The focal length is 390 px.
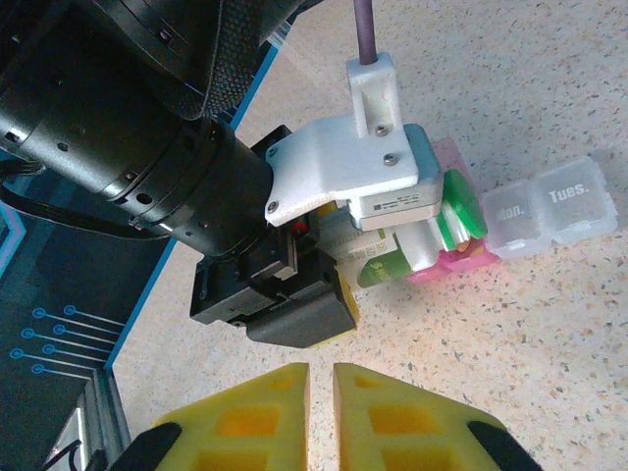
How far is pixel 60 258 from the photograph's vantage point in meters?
0.632

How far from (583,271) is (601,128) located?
8.6 centimetres

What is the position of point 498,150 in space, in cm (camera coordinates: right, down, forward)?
(12.3, -6.0, 25.6)

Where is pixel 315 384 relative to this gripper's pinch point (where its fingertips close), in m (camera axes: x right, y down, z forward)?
(-0.001, 0.074, 0.195)

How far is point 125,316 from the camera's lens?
71.0 centimetres

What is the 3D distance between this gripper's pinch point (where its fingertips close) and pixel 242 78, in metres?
0.096

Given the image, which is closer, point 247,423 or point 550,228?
point 247,423

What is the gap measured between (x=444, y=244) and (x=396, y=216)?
0.146 ft

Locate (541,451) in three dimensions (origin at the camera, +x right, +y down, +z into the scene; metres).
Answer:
(0.102, 0.096, 0.171)

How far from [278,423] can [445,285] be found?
20.0 cm

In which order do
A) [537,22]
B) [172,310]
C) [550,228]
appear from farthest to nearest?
[172,310]
[537,22]
[550,228]

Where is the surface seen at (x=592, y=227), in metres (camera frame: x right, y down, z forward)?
(0.132, -0.006, 0.181)

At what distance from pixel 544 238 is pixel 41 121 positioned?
0.718 ft

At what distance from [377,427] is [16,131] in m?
0.143

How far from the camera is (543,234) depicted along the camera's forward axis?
0.190m

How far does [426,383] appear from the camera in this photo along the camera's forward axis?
0.738ft

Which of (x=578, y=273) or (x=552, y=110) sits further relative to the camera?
(x=552, y=110)

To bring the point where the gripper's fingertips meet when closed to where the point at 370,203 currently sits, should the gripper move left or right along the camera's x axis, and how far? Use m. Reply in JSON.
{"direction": "right", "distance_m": 0.022}

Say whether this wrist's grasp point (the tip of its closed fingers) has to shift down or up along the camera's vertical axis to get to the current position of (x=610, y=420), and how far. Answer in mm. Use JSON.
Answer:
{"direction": "down", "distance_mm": 41}

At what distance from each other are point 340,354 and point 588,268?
6.55 inches

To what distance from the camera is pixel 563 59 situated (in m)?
0.249

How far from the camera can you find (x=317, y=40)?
1.903ft

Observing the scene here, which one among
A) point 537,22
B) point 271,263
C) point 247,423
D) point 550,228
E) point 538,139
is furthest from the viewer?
point 537,22

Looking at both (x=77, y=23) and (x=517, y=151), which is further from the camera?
(x=517, y=151)

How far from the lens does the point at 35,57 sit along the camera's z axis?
118 millimetres

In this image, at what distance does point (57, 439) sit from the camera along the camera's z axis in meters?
0.681

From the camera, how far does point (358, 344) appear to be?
27.5 cm
